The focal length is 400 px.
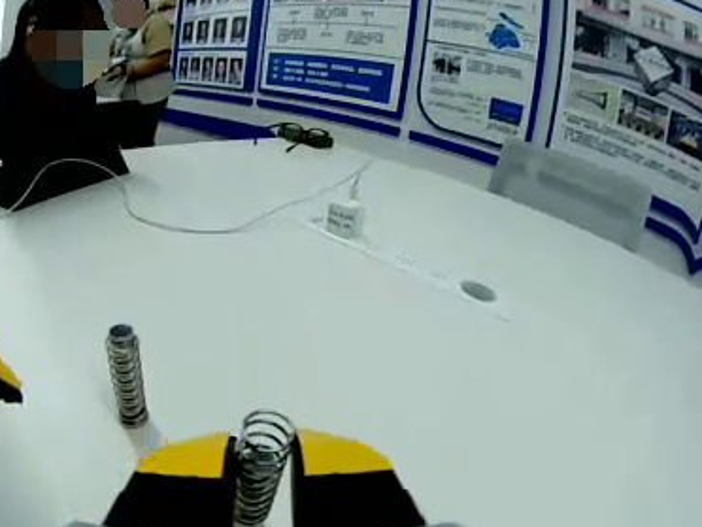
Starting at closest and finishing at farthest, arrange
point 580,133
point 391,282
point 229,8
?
1. point 391,282
2. point 580,133
3. point 229,8

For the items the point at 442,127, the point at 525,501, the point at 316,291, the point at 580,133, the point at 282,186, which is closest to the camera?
the point at 525,501

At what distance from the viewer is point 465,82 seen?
1917mm

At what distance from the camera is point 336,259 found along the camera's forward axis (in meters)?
0.399

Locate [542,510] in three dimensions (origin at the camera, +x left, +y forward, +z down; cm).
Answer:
(-11.3, 16.8, 13.2)

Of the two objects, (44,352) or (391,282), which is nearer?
(44,352)

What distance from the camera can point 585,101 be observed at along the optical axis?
1.596 metres

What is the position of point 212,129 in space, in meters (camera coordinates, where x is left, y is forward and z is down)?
(1.155, 3.104, -1.154)

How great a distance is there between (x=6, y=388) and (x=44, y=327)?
0.494 feet

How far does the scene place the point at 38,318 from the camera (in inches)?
8.25

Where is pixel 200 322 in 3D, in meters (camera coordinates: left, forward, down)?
(0.103, 0.261, 0.042)

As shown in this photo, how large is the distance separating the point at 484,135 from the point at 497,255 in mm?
1676

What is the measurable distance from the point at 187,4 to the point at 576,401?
12.675 feet

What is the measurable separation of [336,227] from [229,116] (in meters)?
2.914

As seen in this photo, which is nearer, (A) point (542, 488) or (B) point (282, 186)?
(A) point (542, 488)

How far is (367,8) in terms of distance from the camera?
6.746 ft

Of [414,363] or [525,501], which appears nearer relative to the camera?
[525,501]

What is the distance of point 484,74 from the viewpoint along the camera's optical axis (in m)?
1.845

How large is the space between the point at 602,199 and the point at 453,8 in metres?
1.555

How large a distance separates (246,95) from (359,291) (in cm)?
286.8

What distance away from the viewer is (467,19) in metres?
1.782

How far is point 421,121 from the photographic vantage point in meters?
2.134

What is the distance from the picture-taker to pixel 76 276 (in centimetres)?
26.7
